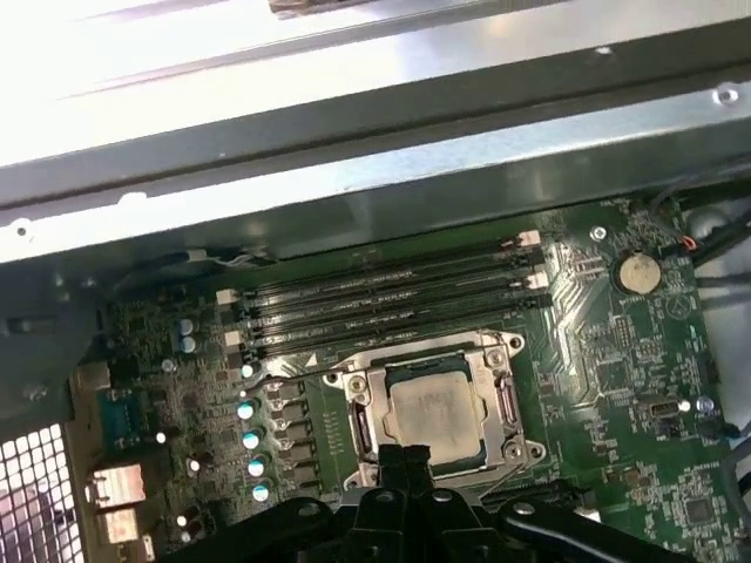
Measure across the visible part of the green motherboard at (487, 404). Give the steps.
Real size ≈ 29.9 cm
Edge pixels: (113, 455), (716, 374)
Size in the image = √((716 - 113)² + (455 - 374)²) = 608 px
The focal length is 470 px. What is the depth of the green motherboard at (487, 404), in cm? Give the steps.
Depth = focal length · real size / size in the image = 470 · 29.9 / 608 = 23.1 cm
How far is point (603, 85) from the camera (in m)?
0.09
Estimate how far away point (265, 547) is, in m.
0.10
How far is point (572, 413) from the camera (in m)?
0.23
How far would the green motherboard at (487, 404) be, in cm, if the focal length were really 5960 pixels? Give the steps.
Depth = focal length · real size / size in the image = 5960 · 29.9 / 608 = 293.1 cm
